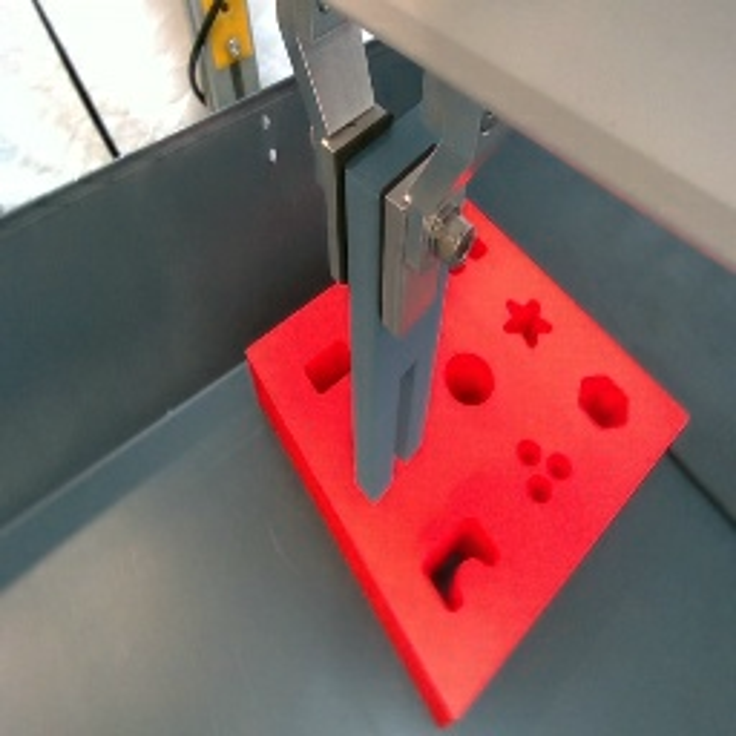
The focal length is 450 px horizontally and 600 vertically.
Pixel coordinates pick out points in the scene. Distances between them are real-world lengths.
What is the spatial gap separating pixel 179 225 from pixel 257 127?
0.257ft

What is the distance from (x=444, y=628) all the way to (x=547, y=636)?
92 millimetres

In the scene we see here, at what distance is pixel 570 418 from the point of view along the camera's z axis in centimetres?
31.2

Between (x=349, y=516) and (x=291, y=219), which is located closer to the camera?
(x=349, y=516)

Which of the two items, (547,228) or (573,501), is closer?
(573,501)

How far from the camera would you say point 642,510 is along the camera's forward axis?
0.335 meters

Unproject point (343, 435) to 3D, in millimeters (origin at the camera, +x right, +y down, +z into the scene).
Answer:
(-11, 35, 306)

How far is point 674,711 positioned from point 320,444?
0.255 metres

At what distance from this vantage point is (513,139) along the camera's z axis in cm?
43.3

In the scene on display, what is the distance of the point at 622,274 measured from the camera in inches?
14.68

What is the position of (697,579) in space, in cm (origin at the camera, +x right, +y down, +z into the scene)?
(23.7, 11.2, 31.3)

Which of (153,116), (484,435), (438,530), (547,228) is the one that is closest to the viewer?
(438,530)

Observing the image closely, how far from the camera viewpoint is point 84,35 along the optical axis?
1.077ft

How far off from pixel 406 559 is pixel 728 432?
25.6cm

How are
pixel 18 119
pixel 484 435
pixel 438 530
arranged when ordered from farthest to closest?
pixel 18 119
pixel 484 435
pixel 438 530

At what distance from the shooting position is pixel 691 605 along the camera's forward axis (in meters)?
0.305

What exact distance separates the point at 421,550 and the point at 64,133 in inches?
14.04

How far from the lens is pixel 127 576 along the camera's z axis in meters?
0.313

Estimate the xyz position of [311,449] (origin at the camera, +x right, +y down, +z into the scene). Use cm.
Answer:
(-3.2, 4.1, 30.2)

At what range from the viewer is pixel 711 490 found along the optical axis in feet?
1.095

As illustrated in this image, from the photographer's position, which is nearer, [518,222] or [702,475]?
[702,475]

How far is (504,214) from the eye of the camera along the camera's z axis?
0.438 meters

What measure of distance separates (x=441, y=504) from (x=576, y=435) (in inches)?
4.09
